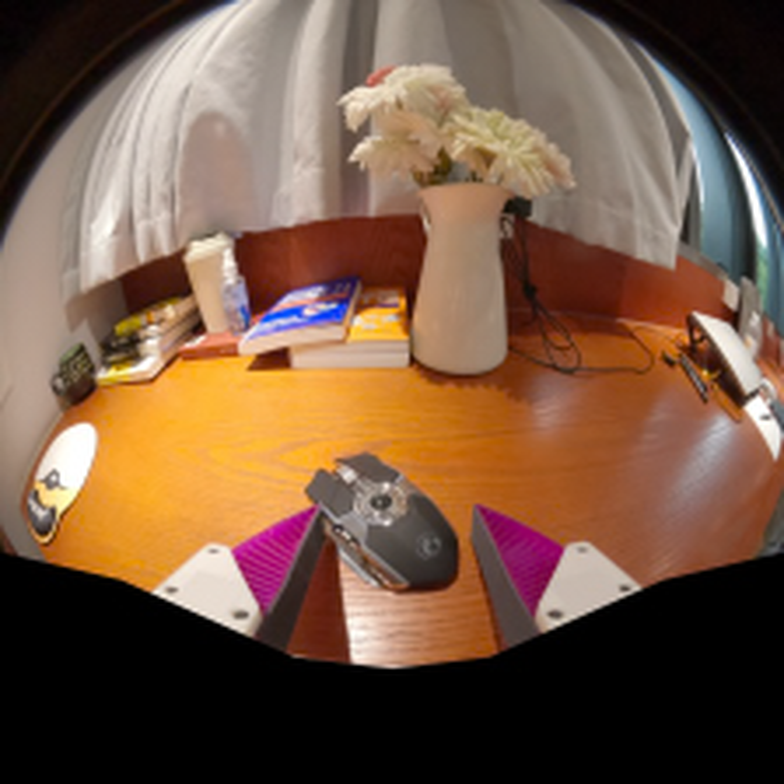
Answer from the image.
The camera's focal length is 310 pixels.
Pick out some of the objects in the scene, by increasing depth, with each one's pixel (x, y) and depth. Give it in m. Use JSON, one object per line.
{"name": "black computer mouse", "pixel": [383, 526], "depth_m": 0.168}
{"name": "white flower", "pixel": [498, 148], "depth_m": 0.171}
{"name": "white flower", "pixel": [383, 155], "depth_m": 0.234}
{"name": "white vase", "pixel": [460, 327], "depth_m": 0.333}
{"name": "yellow book", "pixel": [379, 334], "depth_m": 0.375}
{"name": "white paper cup", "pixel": [204, 264], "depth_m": 0.376}
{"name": "clear plastic bottle", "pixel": [232, 285], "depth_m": 0.386}
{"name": "blue book", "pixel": [316, 313], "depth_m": 0.390}
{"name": "yellow book", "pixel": [169, 309], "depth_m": 0.392}
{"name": "red book", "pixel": [208, 344], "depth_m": 0.421}
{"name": "black cable", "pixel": [554, 337], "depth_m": 0.441}

